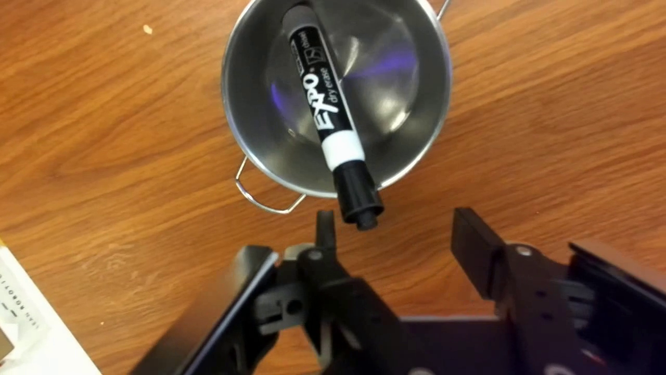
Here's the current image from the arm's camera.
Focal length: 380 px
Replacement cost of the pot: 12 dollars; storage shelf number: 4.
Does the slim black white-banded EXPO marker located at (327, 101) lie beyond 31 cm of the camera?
No

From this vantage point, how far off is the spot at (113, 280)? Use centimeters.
30.3

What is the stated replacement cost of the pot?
The stated replacement cost of the pot is 12 dollars.

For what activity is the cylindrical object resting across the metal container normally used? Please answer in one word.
Writing

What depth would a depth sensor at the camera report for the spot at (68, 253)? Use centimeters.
29.8

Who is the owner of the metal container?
The photo cannot show that.

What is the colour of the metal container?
Silver-grey

